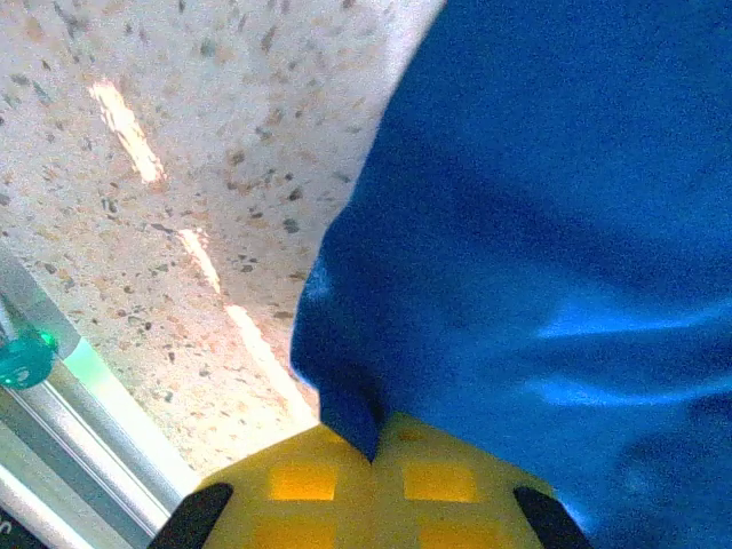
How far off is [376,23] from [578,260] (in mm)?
68

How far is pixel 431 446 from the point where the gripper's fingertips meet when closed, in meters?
0.022

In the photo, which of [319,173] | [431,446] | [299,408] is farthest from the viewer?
[299,408]

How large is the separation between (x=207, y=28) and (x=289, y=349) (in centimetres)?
7.1

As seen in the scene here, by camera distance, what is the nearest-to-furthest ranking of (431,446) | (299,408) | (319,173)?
1. (431,446)
2. (319,173)
3. (299,408)

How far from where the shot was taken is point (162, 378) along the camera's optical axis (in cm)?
11.4

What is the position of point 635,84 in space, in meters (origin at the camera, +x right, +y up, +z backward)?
(0.055, 0.039, -0.090)

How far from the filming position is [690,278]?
0.105m

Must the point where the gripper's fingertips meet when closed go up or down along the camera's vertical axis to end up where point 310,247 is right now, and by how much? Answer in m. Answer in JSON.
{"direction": "up", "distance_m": 0.040}

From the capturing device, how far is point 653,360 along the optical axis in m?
0.115

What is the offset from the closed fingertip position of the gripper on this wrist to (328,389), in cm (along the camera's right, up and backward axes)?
(-1.0, 0.7, -1.0)

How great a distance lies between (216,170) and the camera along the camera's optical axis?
94 mm

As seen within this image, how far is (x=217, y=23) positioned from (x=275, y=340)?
0.071 meters

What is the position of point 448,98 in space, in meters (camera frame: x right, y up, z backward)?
(0.017, 0.036, -0.091)

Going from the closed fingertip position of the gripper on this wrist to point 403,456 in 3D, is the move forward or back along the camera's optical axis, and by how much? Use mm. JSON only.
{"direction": "back", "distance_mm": 22}

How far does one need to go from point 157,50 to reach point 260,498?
0.081 meters

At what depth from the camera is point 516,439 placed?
127 millimetres

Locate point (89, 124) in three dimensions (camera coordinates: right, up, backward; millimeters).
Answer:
(-55, 30, -88)

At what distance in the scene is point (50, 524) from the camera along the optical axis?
134 millimetres

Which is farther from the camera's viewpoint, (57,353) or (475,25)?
(57,353)

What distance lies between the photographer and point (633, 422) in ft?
0.418

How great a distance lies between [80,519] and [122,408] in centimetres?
3.7

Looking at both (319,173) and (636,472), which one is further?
(636,472)

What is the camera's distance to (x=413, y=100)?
0.299 ft

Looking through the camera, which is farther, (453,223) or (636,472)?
(636,472)

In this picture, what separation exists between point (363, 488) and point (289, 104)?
0.072 metres

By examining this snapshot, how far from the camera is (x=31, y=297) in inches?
4.71
